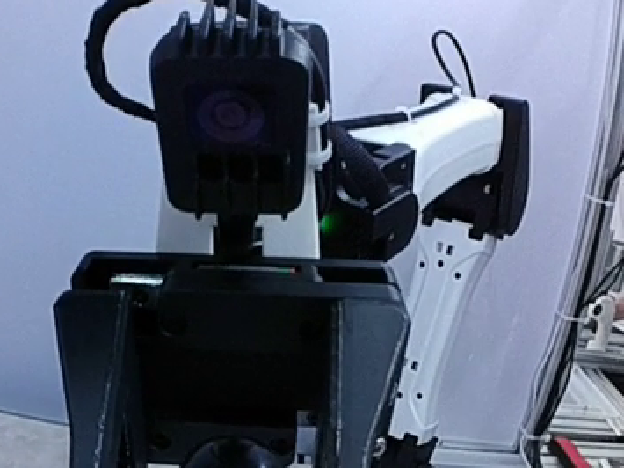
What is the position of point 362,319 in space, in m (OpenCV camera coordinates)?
(0.014, 0.023, 0.165)

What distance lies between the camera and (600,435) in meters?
0.877

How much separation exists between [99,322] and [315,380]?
66 millimetres

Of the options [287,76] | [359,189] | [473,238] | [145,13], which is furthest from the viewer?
[145,13]

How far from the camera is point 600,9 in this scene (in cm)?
68.0

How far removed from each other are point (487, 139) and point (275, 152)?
1.054 feet

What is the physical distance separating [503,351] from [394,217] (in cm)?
54.3

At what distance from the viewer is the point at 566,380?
75.4 cm

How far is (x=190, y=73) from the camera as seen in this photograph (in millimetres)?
130

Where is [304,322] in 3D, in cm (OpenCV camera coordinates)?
(-0.2, 2.5, 17.8)

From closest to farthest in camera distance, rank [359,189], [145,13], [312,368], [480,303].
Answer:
[312,368]
[359,189]
[145,13]
[480,303]

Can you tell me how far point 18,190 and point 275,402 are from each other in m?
0.640

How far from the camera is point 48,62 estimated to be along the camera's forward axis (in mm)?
671

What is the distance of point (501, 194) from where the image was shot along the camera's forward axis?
46.8cm

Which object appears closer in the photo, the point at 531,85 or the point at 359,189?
the point at 359,189

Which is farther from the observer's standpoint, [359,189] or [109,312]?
[359,189]

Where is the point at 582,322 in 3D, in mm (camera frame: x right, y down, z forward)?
(353, 107, 749)

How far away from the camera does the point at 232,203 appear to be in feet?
0.513

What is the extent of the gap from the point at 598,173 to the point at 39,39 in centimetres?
68.8

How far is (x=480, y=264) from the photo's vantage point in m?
0.533

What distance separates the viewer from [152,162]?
70.6 centimetres

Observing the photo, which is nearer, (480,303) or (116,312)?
(116,312)

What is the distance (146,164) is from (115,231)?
9.2 centimetres
